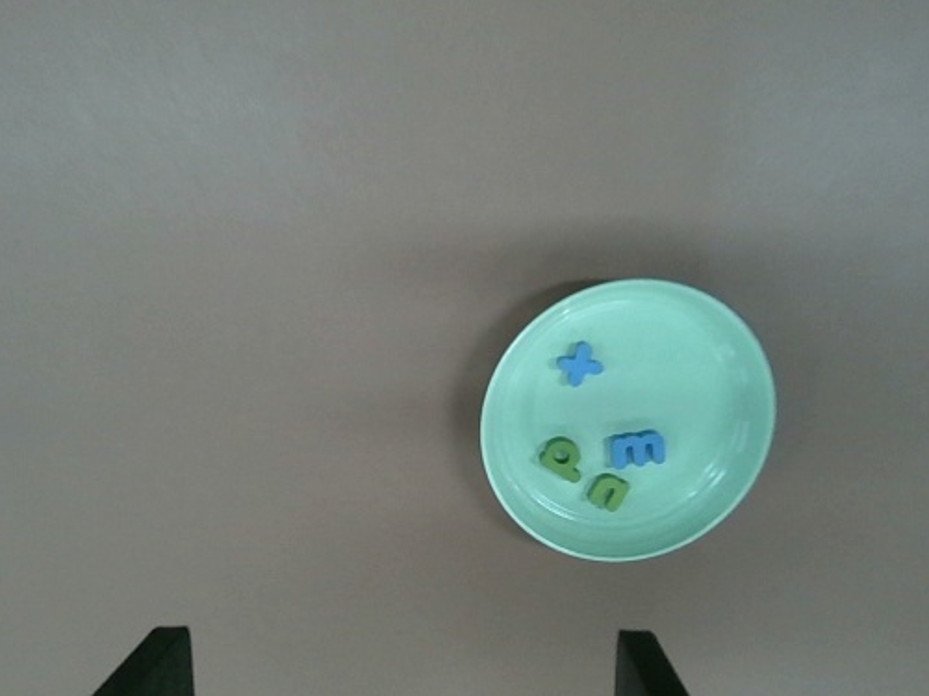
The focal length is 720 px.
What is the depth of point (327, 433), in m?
0.499
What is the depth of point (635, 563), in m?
0.544
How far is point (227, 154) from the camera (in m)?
0.443
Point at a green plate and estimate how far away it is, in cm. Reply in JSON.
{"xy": [631, 414], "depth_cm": 50.3}
